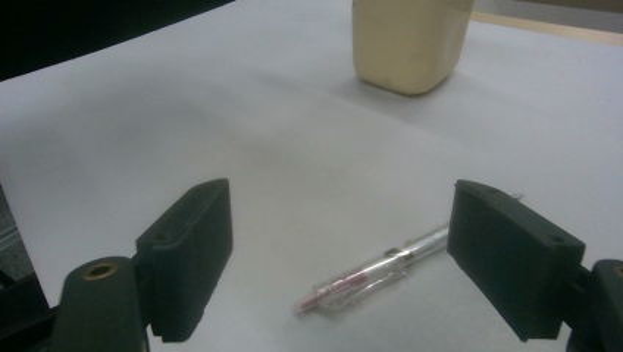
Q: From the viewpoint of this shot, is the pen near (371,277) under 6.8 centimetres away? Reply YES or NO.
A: NO
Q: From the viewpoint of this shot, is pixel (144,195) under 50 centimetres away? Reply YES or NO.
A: YES
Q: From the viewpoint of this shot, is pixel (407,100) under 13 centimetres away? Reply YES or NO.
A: NO
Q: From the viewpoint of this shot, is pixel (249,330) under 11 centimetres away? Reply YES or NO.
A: NO
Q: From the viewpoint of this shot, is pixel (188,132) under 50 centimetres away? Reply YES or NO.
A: YES
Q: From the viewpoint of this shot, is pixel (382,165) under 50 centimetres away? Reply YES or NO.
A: YES
